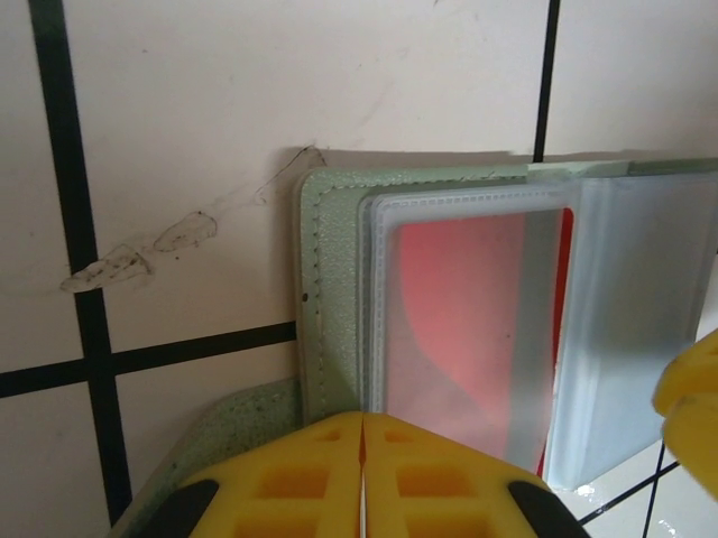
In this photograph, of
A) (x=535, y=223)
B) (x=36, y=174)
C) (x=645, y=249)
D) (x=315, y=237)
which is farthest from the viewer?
(x=645, y=249)

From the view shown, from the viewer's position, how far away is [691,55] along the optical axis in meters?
0.132

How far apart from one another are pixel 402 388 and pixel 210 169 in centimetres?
5.8

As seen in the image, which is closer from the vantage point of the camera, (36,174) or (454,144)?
(36,174)

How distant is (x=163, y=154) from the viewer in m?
0.069

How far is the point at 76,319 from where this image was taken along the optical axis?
6.8 cm

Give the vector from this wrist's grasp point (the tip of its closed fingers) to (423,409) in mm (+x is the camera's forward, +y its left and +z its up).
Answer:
(5, -13, 3)

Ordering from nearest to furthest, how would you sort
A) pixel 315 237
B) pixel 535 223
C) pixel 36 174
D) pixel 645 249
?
pixel 36 174, pixel 315 237, pixel 535 223, pixel 645 249

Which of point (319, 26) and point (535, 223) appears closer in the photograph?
point (319, 26)

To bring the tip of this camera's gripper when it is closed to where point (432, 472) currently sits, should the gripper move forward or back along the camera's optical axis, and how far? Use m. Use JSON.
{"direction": "back", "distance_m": 0.022}

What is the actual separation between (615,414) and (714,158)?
0.313 feet

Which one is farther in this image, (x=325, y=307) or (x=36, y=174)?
(x=325, y=307)

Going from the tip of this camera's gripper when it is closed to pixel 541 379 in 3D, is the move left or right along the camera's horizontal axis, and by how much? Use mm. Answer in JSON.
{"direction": "right", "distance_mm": 48}

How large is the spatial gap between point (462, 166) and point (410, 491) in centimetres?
6.6

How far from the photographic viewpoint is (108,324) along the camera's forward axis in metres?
0.070

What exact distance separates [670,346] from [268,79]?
0.154m

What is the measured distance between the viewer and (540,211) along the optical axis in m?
0.103

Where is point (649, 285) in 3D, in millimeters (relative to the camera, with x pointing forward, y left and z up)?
(135, -89, -4)

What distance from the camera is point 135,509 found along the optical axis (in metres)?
0.079

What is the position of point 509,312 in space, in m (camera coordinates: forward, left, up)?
(0.106, -0.036, -0.010)

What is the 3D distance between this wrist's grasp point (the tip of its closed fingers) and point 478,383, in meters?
0.031

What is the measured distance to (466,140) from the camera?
0.320ft

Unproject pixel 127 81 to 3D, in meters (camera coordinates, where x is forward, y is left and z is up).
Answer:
(0.064, 0.033, 0.028)

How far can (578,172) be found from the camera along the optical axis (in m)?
0.116

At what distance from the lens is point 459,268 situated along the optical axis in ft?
0.312

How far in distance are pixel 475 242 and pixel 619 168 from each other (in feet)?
0.202

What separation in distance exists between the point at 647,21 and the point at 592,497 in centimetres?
16.0
